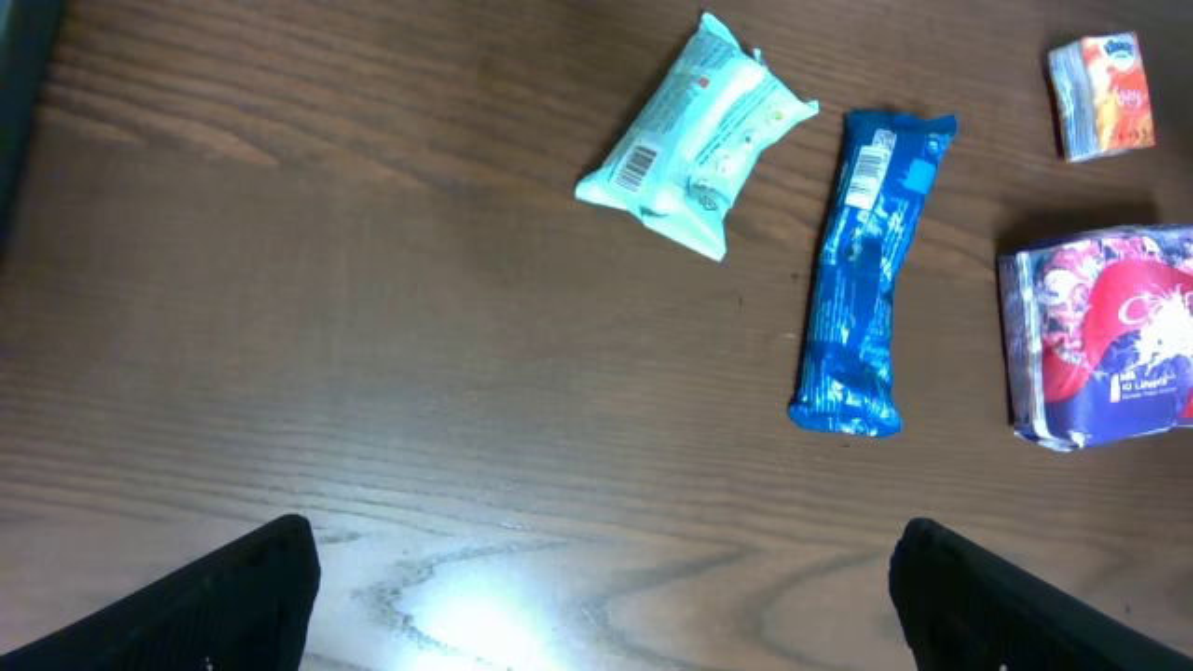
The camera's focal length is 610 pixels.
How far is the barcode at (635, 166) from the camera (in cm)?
31.2
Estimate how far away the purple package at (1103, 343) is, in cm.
35.4
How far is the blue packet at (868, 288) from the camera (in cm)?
35.5
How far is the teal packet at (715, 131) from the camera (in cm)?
32.3
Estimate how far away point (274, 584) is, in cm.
8.9
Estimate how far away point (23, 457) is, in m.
0.28
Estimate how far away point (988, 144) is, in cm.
39.2
